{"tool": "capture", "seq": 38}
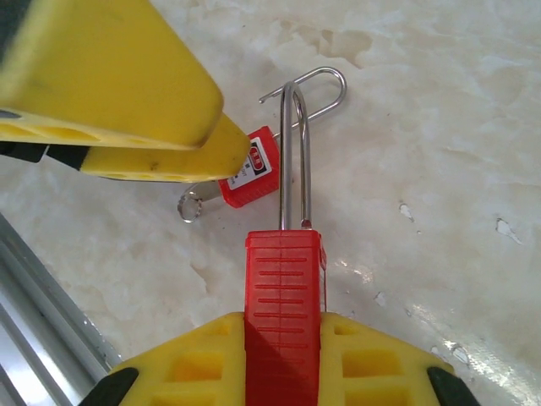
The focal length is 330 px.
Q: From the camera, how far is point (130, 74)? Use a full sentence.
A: The camera sees point (130, 74) at a depth of 6.2 centimeters.
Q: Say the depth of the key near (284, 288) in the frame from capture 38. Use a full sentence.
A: The camera's distance to the key near (284, 288) in the frame from capture 38 comes out to 8.4 centimeters.
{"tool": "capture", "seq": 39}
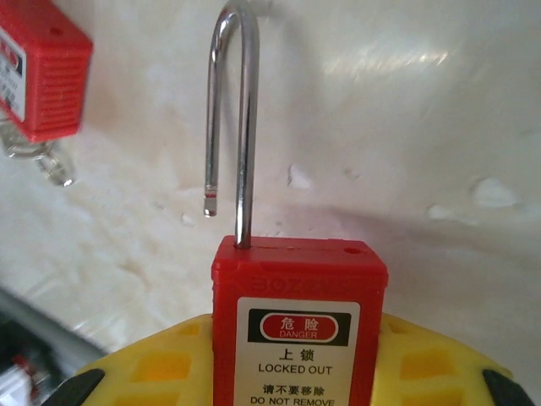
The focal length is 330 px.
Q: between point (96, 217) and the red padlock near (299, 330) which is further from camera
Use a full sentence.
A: As for point (96, 217) and the red padlock near (299, 330), the farther away is point (96, 217).
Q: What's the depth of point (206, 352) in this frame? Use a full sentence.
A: Looking through the camera, point (206, 352) is about 7.5 centimeters away.
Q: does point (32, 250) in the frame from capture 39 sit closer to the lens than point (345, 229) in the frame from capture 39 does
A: no
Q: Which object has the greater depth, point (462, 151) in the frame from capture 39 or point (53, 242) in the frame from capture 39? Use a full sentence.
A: Measured from the camera, the farther of point (462, 151) in the frame from capture 39 and point (53, 242) in the frame from capture 39 is point (53, 242) in the frame from capture 39.
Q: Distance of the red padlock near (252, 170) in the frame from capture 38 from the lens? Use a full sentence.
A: The depth of the red padlock near (252, 170) in the frame from capture 38 is 21.5 centimeters.
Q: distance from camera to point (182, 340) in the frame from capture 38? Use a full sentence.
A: The range from the camera to point (182, 340) in the frame from capture 38 is 7.5 centimeters.
